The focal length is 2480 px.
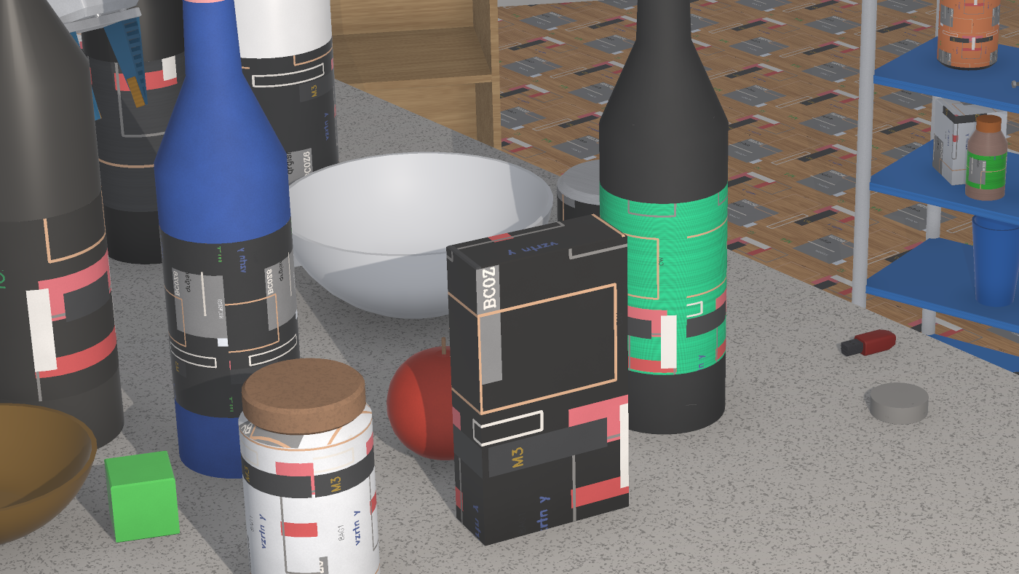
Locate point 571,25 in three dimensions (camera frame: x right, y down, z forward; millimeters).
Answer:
(116, -492, 4672)

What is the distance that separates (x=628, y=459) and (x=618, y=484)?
16mm

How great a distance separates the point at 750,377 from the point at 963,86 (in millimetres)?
1527

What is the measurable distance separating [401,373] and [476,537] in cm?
12.2

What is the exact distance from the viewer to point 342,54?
3546mm

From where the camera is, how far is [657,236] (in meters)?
1.444

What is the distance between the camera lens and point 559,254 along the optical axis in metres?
1.331

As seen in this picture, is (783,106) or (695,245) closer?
(695,245)

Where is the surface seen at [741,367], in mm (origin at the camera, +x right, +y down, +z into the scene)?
(148, 51, 1578)

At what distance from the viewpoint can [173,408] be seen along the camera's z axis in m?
1.545

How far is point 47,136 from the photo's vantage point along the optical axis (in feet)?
4.619

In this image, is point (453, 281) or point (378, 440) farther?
point (378, 440)

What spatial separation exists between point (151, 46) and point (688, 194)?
447mm

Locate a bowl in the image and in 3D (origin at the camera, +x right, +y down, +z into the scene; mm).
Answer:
(405, 223), at (-73, -45, 1750)

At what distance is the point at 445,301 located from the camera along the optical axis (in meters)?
1.621

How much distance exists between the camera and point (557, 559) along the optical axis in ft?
4.471

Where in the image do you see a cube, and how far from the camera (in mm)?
[142, 496], 1383 mm

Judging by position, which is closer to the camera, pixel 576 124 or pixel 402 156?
pixel 402 156

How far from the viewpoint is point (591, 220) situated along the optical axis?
1.366 metres
